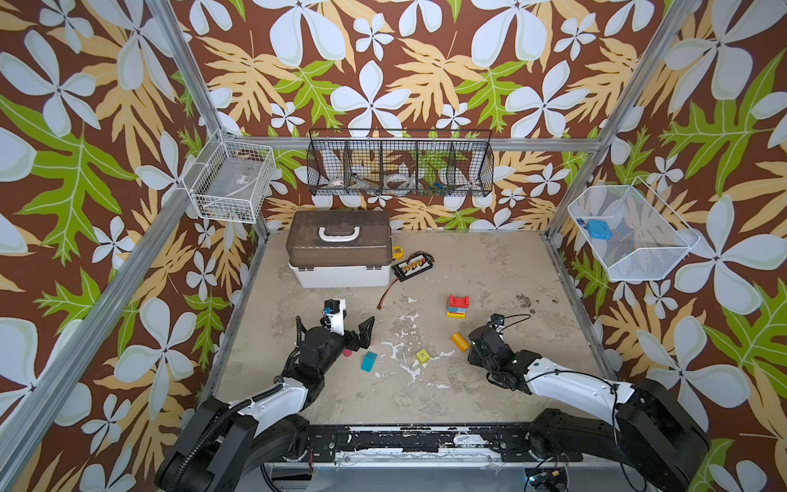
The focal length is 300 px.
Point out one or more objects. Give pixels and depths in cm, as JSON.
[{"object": "red arch block", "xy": [453, 301], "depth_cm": 95.1}, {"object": "black charging board", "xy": [419, 262], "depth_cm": 111.0}, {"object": "teal triangular block", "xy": [367, 362], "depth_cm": 88.1}, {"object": "black base rail", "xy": [471, 442], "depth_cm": 76.4}, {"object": "yellow green cube block", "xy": [422, 356], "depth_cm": 87.6}, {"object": "brown lid white toolbox", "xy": [342, 249], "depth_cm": 89.1}]
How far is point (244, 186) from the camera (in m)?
0.854
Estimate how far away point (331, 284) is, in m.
1.036
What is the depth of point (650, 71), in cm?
78.0
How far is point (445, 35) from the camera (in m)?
0.738
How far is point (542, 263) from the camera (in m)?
1.152
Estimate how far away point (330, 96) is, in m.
0.852
